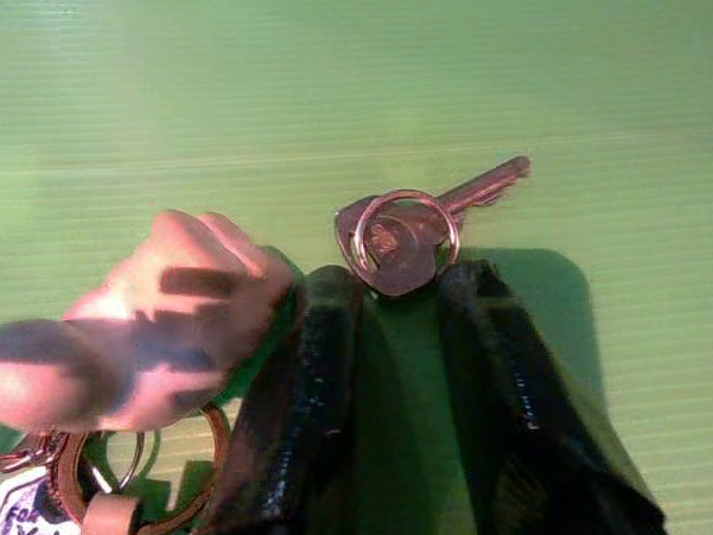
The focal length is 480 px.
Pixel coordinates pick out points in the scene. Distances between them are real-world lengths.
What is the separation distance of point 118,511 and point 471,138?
0.362 feet

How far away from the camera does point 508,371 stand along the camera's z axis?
6.4cm

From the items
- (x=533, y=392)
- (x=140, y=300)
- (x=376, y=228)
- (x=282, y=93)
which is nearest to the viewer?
(x=533, y=392)

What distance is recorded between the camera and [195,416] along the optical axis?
0.312ft

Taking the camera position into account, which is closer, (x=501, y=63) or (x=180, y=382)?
(x=180, y=382)

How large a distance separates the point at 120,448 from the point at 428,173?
90mm

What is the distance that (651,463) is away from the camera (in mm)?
95

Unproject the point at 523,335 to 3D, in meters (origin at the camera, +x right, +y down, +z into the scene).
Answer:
(0.024, 0.010, 0.070)

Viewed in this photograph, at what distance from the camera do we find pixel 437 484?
82 millimetres

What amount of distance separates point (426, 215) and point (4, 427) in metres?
0.085

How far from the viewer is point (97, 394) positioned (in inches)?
2.70

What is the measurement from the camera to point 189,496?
90 mm

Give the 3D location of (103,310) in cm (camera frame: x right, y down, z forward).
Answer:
(-4.2, 0.7, 8.1)

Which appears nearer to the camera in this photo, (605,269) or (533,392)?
(533,392)

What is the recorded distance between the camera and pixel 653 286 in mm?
111

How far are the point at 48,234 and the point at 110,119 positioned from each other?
0.111 ft

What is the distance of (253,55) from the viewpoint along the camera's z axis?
132 mm
